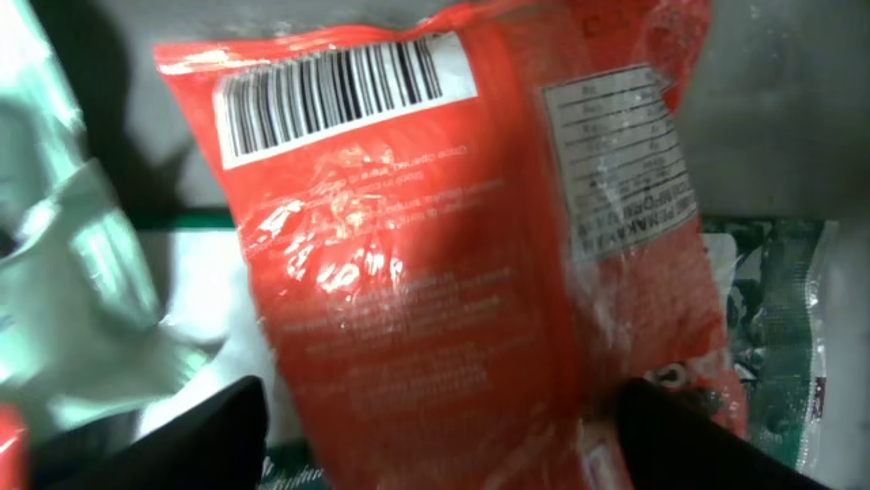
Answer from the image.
**Question:** What is the lateral distance, with direction, from the gripper tips to the pale green packet located at x=91, y=361? (Unit: cm) Positive means right.
**Answer:** -6.1

**Question:** What left-right shift would put the TCP in line with the red snack bag located at x=445, y=157? (Unit: cm) Count right as positive.
**Answer:** +0.2

